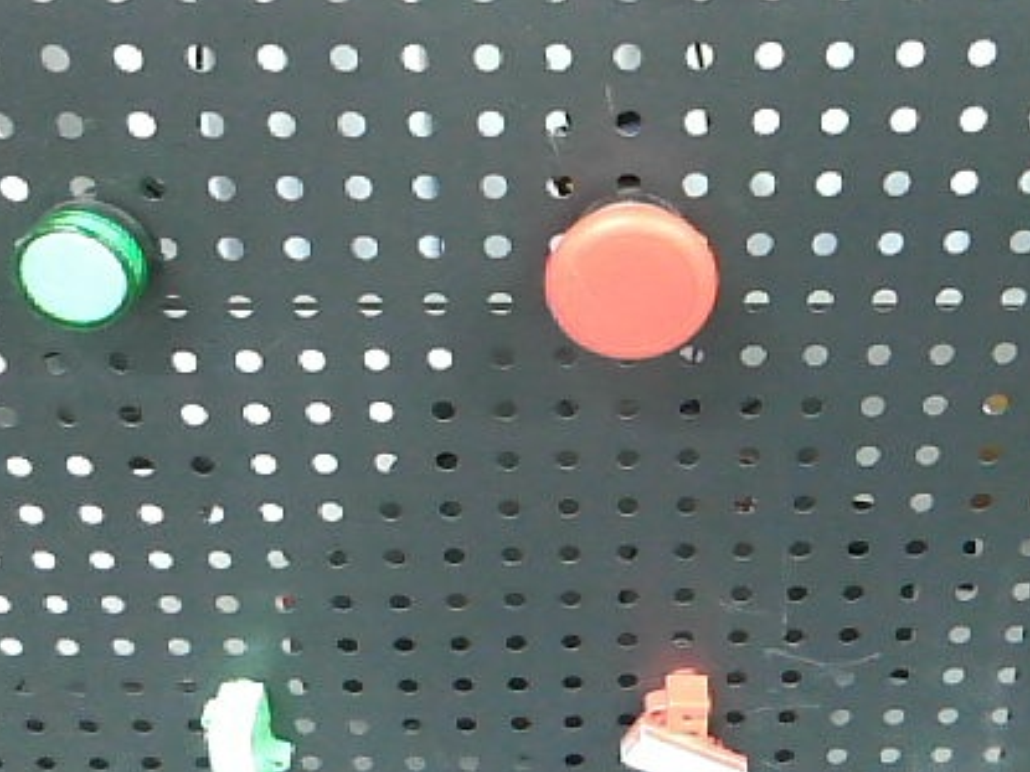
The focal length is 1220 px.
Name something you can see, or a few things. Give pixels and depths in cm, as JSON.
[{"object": "black perforated pegboard panel", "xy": [371, 306], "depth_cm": 29.9}, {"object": "green round push button", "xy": [78, 266], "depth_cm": 28.1}]
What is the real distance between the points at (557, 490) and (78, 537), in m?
0.131
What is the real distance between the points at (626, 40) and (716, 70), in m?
0.021
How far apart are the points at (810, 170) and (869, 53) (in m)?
0.030
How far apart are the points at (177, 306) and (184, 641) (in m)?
0.111
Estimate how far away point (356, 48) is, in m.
0.271
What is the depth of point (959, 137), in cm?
28.2
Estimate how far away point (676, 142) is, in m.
0.282
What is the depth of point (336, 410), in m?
0.312
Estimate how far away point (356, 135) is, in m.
0.280
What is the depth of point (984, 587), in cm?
34.5
